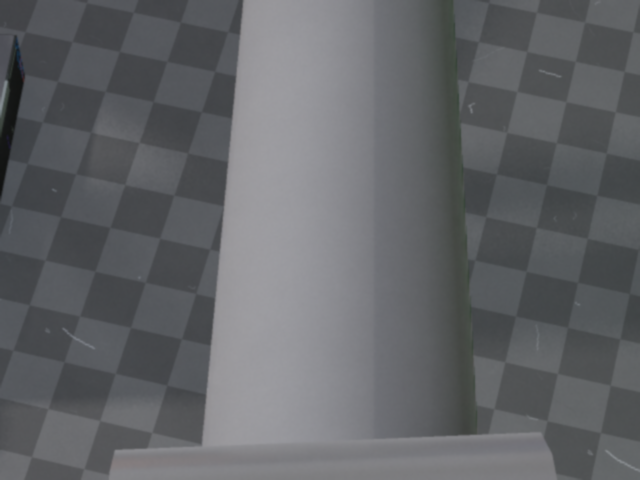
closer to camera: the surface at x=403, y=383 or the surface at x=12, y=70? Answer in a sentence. The nearer one is the surface at x=403, y=383.
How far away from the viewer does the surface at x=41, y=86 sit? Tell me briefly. Roughly 0.881 m.
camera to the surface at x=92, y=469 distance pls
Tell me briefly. Somewhere near 0.800 m.
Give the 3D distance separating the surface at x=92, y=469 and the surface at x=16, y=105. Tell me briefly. Approximately 0.153 m.
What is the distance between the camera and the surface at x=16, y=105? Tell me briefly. 0.869 m from the camera.
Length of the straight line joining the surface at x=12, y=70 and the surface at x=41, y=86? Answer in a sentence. It's about 0.027 m.
